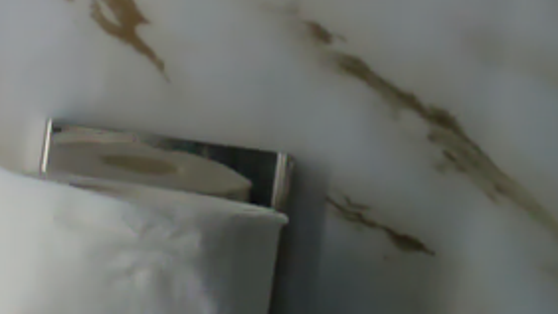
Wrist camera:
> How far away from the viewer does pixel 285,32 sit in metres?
0.352
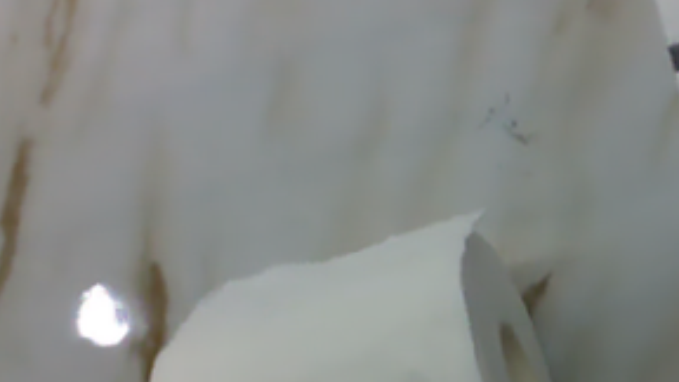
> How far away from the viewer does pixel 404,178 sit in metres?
0.401
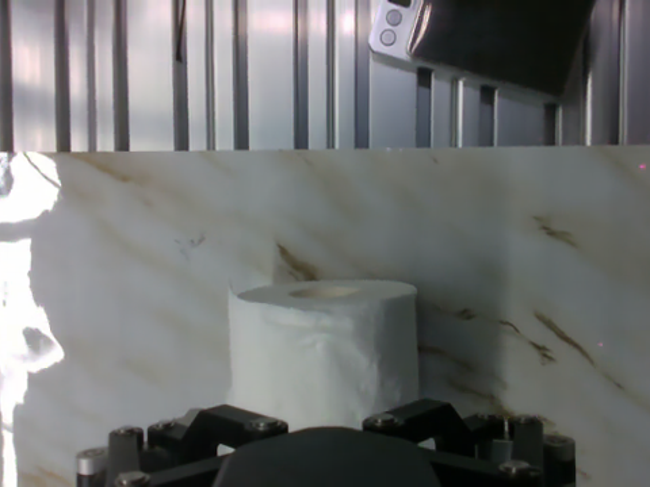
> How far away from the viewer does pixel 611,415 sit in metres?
0.391
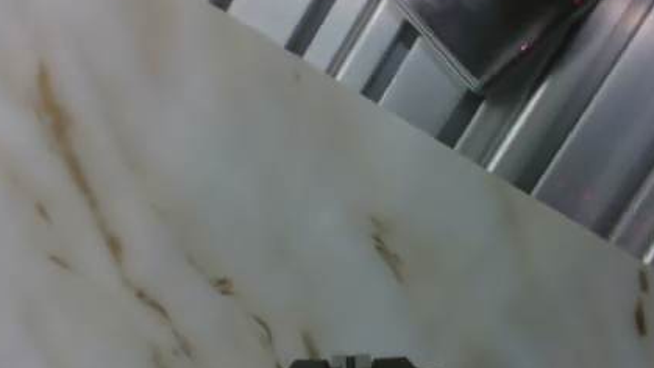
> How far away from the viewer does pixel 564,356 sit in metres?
0.308
